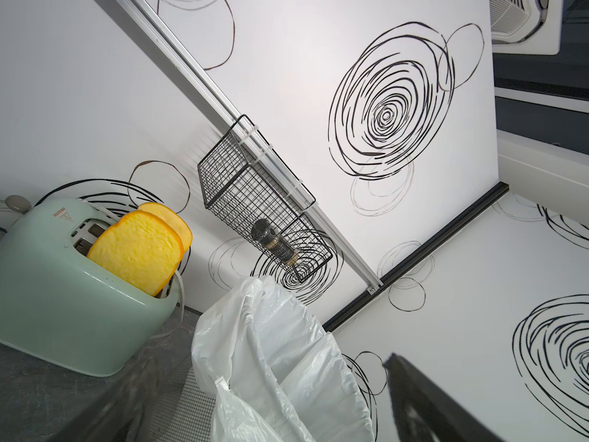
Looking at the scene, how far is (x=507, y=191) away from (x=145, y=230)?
1090 millimetres

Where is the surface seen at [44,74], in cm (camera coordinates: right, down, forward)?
(-37.5, -20.5, 33.4)

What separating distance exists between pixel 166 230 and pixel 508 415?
877 mm

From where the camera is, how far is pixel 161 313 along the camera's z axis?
0.343 metres

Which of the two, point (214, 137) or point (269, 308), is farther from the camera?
point (214, 137)

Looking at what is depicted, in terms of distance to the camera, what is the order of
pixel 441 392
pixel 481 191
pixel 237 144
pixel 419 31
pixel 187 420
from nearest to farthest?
1. pixel 441 392
2. pixel 187 420
3. pixel 237 144
4. pixel 419 31
5. pixel 481 191

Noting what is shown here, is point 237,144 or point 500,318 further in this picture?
point 500,318

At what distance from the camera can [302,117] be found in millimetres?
527

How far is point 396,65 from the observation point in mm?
549

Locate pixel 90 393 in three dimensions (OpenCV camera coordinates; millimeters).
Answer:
(-307, 242, 336)

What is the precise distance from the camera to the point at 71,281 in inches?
10.80

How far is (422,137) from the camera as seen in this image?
68.5 centimetres

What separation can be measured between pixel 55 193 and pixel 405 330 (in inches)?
39.42

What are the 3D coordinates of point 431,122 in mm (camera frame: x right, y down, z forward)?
(345, -234, 669)

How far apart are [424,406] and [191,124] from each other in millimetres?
496

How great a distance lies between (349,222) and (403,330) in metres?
0.409

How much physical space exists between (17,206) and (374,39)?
0.634 m

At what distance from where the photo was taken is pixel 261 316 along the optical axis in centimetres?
42.5

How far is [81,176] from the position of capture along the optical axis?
0.419 metres

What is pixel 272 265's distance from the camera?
725mm

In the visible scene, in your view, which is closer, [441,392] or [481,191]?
[441,392]

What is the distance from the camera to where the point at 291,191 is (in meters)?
0.566

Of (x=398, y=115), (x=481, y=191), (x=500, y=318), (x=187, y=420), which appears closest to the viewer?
(x=187, y=420)
